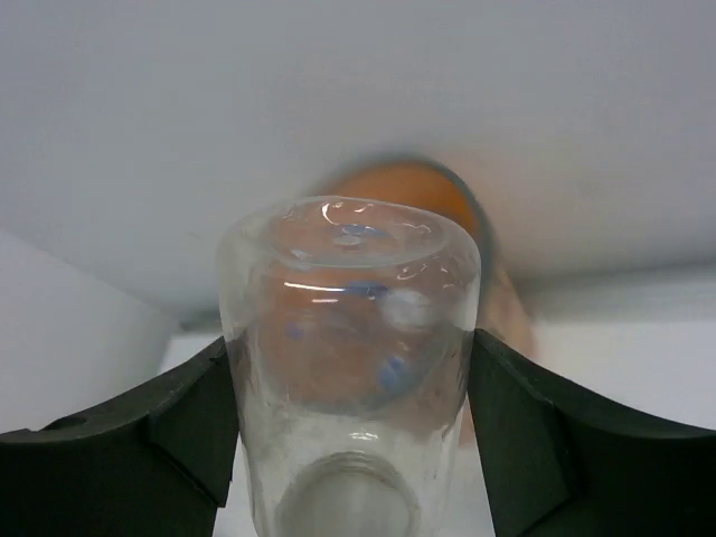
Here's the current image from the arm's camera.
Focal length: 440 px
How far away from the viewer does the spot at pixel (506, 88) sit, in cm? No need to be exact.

About 34 centimetres

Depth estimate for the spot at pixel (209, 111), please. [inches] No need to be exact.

About 17 inches

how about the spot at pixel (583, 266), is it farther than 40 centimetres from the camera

Yes

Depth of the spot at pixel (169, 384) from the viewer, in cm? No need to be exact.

About 10 centimetres

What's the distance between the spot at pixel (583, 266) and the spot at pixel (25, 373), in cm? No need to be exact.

About 94 centimetres

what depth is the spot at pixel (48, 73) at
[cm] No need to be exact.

About 42 centimetres

